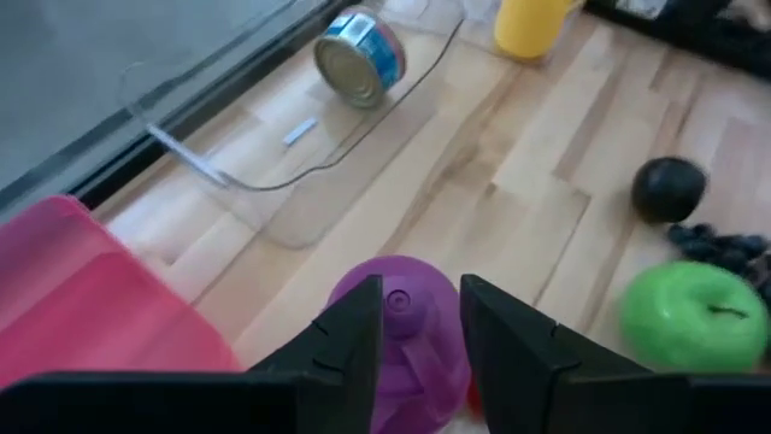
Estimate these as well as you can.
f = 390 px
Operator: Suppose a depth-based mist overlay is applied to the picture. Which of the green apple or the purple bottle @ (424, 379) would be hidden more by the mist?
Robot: the green apple
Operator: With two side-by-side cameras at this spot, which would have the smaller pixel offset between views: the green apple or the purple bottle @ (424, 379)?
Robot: the green apple
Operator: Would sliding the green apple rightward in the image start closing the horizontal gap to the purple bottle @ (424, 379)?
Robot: no
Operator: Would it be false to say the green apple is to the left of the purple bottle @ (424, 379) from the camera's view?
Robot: yes
